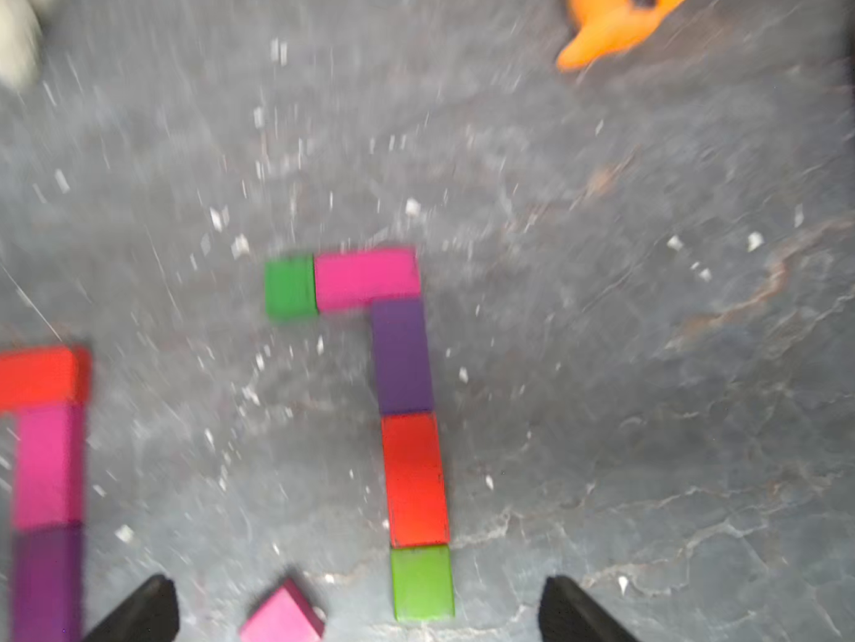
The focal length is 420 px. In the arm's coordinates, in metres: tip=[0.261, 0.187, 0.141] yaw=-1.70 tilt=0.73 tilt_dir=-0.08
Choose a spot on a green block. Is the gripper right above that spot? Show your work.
Green block: at (422, 576)
Going straight down, the gripper lands at: (378, 527)
Error right in the picture ≈ 0.022 m
Error up in the picture ≈ -0.019 m
Picture right, in the arm's axes = (cos(yaw), sin(yaw)) = (cos(-1.70), sin(-1.70)) = (-0.129, -0.992)
Picture up, in the arm's axes = (-sin(yaw), cos(yaw)) = (0.992, -0.129)
Move = error right × picture right + error up × picture up = 0.022 × (-0.129, -0.992) + (-0.019) × (0.992, -0.129) = (-0.022, -0.019) m
New position = tip + move = (0.261, 0.187) + (-0.022, -0.019) = (0.239, 0.168) m
Length of the move = √((-0.022)² + (-0.019)²) = 0.029 m
Lined up (within 0.02 m)? 0.029 ≥ 0.02, so no
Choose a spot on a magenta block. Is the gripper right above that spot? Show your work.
Magenta block: at (282, 629)
Going straight down, the gripper lands at: (378, 527)
Error right in the picture ≈ -0.046 m
Error up in the picture ≈ -0.043 m
Picture right, in the arm's axes = (cos(yaw), sin(yaw)) = (cos(-1.70), sin(-1.70)) = (-0.129, -0.992)
Picture up, in the arm's axes = (-sin(yaw), cos(yaw)) = (0.992, -0.129)
Move = error right × picture right + error up × picture up = -0.046 × (-0.129, -0.992) + (-0.043) × (0.992, -0.129) = (-0.037, 0.051) m
New position = tip + move = (0.261, 0.187) + (-0.037, 0.051) = (0.224, 0.238) m
Length of the move = √((-0.037)² + 0.051²) = 0.063 m
Lined up (within 0.02 m)? 0.063 ≥ 0.02, so no
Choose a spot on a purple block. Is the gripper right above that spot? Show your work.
Purple block: at (397, 316)
Going straight down, the gripper lands at: (378, 527)
Error right in the picture ≈ 0.010 m
Error up in the picture ≈ 0.106 m
Picture right, in the arm's axes = (cos(yaw), sin(yaw)) = (cos(-1.70), sin(-1.70)) = (-0.129, -0.992)
Picture up, in the arm's axes = (-sin(yaw), cos(yaw)) = (0.992, -0.129)
Move = error right × picture right + error up × picture up = 0.010 × (-0.129, -0.992) + 0.106 × (0.992, -0.129) = (0.104, -0.024) m
New position = tip + move = (0.261, 0.187) + (0.104, -0.024) = (0.365, 0.163) m
Length of the move = √(0.104² + (-0.024)²) = 0.107 m
Lined up (within 0.02 m)? 0.107 ≥ 0.02, so no
